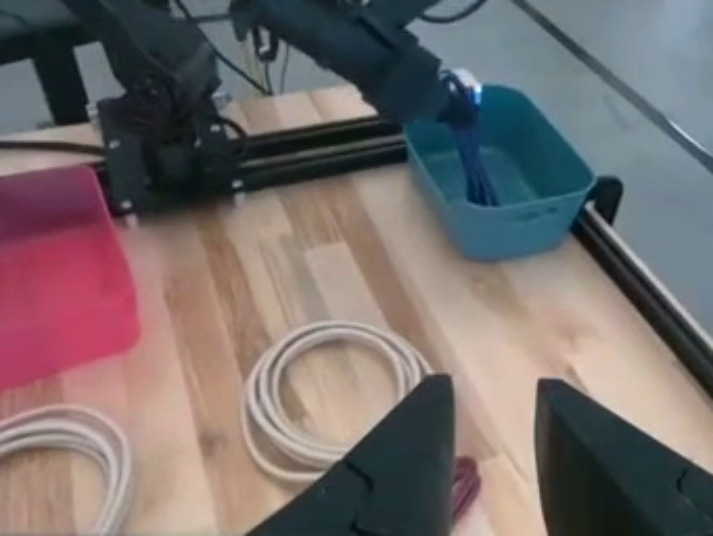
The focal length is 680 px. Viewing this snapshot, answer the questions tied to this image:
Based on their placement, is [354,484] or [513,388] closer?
[354,484]

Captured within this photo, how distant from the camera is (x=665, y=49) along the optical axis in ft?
9.947

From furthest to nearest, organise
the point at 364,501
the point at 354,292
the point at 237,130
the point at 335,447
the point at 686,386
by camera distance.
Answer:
1. the point at 237,130
2. the point at 354,292
3. the point at 686,386
4. the point at 335,447
5. the point at 364,501

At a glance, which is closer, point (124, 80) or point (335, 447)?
point (335, 447)

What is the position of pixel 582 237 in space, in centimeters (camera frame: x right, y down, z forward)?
(23.5, -3.1, 69.0)

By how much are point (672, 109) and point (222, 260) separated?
249.4 centimetres

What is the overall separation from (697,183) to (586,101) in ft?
2.014

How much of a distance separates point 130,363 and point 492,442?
0.301 metres

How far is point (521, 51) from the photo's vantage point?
3003 millimetres

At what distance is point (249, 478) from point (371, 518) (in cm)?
46.5

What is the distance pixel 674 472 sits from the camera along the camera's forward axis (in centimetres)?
6.9

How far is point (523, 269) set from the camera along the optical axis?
2.172 ft

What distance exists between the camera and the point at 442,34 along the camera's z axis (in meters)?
3.092

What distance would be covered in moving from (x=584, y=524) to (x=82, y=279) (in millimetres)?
629

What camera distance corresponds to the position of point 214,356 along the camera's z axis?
1.921ft

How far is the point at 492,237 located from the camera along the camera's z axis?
641mm

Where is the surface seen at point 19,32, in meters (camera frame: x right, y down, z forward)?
(-0.415, -0.292, 0.905)

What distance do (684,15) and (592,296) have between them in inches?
129.83

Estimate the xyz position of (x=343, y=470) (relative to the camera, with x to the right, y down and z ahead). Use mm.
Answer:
(-1, 21, 73)

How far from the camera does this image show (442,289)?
2.103ft

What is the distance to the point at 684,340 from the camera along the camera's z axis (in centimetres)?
57.9

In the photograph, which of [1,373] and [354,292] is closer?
[1,373]

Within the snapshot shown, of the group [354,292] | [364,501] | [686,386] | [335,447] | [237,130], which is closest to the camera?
[364,501]
